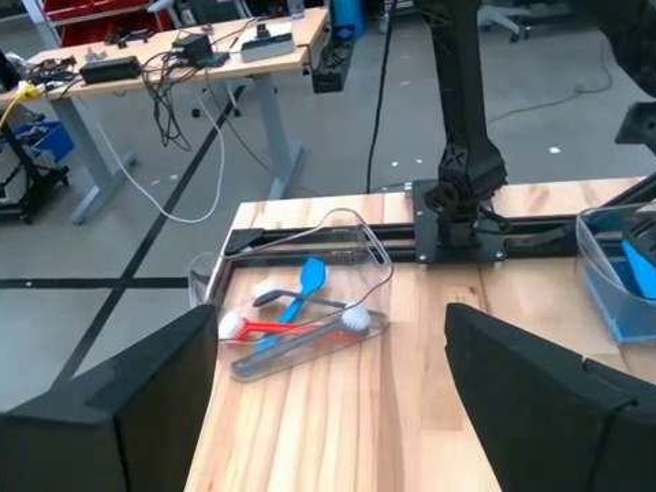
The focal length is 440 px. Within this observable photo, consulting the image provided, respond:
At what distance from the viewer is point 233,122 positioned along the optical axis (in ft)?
10.565

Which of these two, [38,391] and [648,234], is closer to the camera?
[648,234]

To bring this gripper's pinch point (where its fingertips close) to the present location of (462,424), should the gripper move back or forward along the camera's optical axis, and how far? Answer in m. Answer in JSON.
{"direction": "forward", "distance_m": 0.391}

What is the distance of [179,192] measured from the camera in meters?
2.608

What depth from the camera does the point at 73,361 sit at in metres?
1.734

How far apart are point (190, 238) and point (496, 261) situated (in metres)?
1.858

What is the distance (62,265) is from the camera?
7.335 ft

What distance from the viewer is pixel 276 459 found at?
1.629 feet

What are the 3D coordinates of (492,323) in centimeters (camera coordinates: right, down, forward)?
(3.4, 1.6, 9.4)

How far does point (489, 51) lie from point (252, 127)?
1953 mm

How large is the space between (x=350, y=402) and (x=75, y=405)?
0.512 m

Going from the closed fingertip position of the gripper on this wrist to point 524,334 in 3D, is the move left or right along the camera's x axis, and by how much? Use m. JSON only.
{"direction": "right", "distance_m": 0.036}

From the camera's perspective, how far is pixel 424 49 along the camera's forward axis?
3.689m

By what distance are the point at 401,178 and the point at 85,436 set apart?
2.418m

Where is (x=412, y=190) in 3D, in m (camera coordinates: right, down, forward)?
(0.149, -0.099, 0.810)

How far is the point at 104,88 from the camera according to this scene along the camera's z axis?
6.143 ft

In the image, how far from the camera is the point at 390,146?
264.4 cm

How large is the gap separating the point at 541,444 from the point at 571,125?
290.1 centimetres

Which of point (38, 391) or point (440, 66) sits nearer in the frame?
point (440, 66)

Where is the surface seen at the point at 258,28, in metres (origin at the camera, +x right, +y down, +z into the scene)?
(-0.312, -0.980, 1.970)

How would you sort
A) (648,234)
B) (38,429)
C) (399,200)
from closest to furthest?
1. (38,429)
2. (648,234)
3. (399,200)

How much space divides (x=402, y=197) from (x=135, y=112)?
3496 millimetres

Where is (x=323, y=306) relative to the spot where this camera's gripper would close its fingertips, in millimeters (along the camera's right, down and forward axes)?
(-10, 68, 533)

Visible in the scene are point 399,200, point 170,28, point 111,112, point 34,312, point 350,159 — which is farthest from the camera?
point 111,112

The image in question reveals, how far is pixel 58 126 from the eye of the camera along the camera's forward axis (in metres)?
3.141

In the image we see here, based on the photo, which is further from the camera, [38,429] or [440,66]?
[440,66]

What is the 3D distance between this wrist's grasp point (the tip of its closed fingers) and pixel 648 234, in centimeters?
47.7
